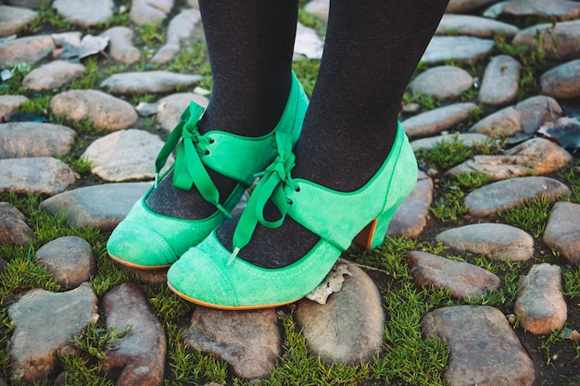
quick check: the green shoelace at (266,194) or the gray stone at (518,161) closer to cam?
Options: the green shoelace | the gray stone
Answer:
the green shoelace
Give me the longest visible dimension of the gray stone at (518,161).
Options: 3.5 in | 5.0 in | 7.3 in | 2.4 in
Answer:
5.0 in
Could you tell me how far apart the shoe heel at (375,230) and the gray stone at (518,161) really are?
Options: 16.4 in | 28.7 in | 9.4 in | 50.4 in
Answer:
9.4 in
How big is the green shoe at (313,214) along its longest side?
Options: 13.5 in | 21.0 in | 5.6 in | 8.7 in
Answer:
8.7 in
